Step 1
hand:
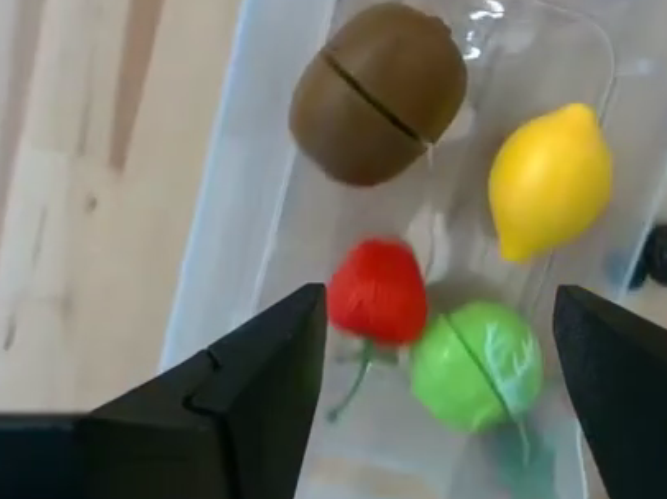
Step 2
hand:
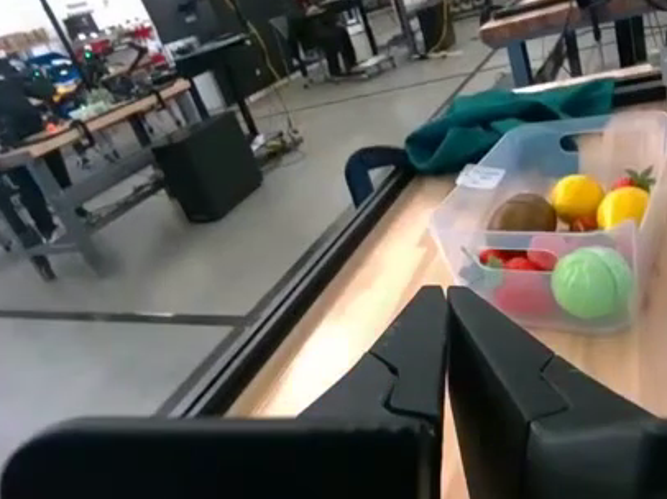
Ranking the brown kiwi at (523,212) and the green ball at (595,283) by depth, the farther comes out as the brown kiwi.
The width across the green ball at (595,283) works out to 48mm.
